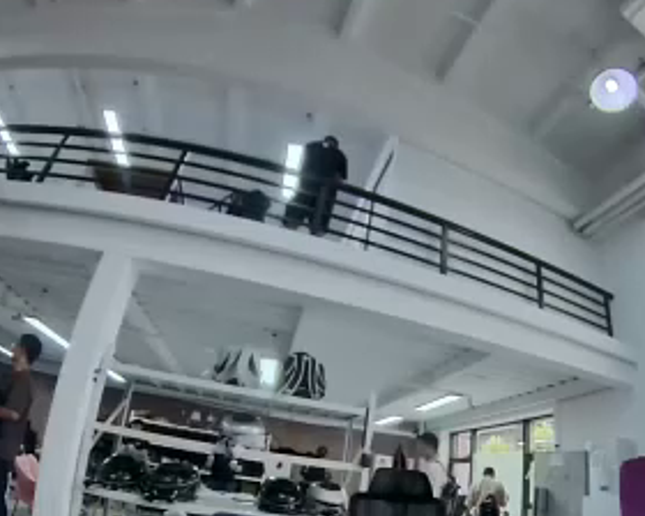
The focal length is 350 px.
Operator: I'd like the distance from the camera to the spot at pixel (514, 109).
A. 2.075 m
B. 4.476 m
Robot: B
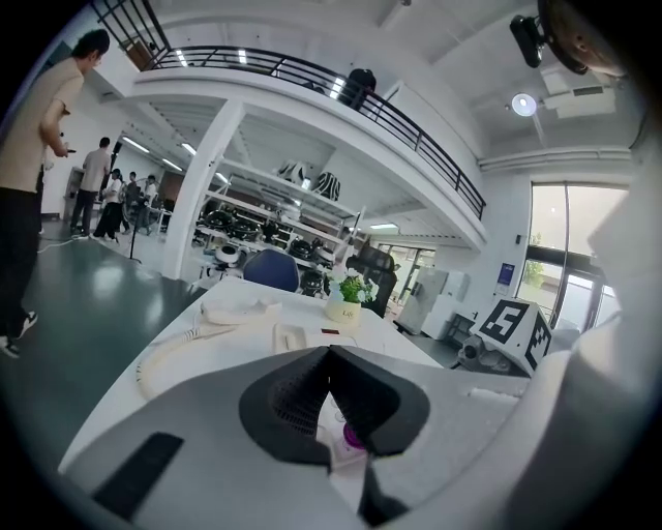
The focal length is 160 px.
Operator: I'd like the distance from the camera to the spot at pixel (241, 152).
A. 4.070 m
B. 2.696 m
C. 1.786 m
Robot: B
